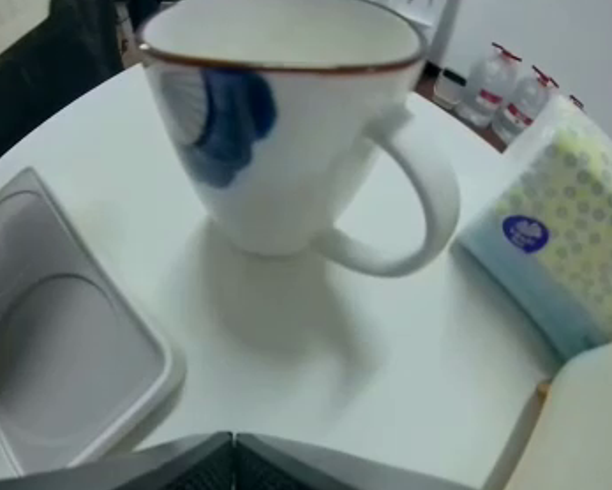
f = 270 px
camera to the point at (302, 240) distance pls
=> 0.116 m
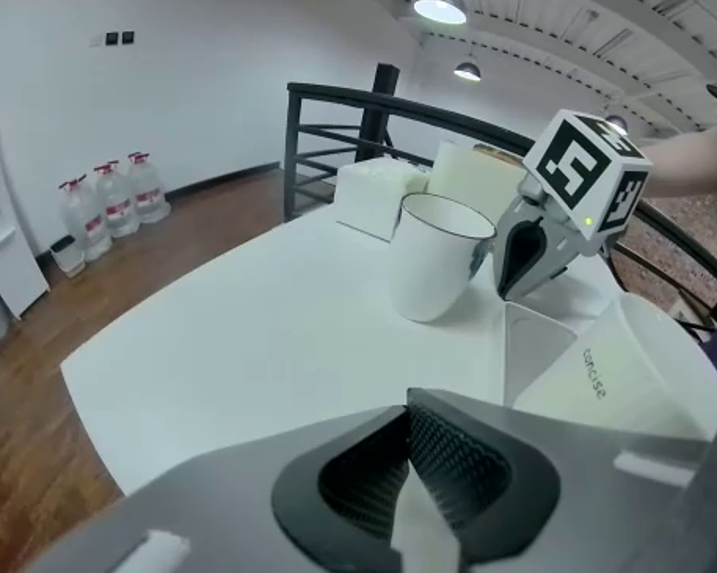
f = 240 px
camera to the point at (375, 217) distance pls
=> 0.286 m
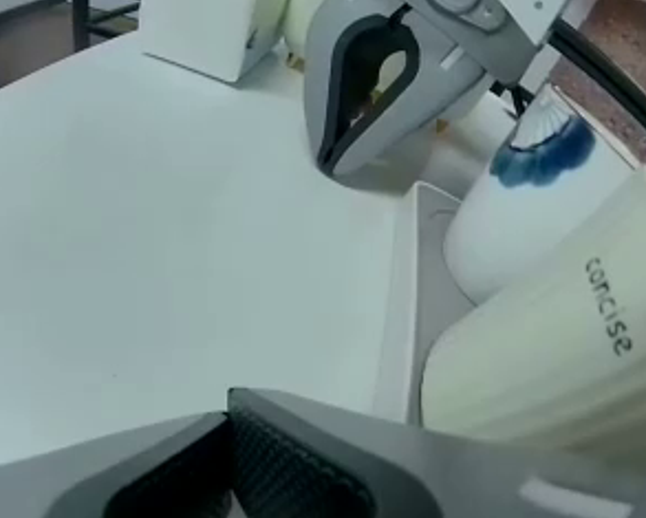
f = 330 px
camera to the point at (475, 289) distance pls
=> 0.170 m
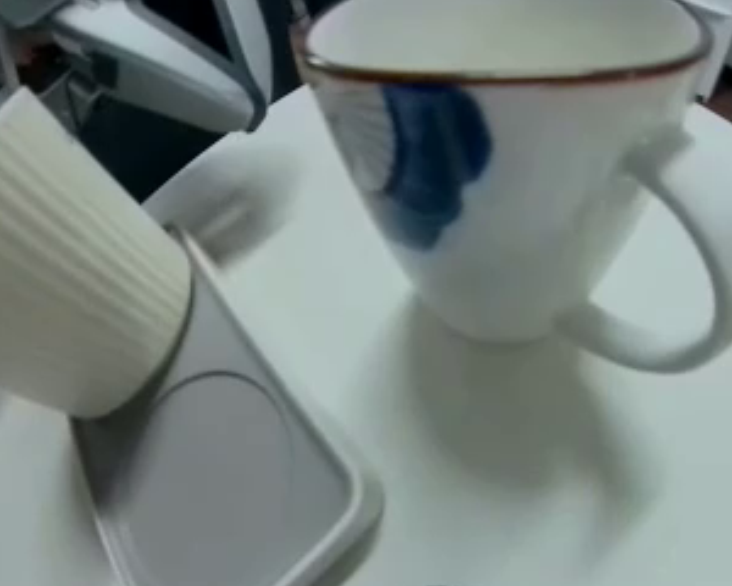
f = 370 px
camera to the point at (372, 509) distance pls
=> 0.099 m
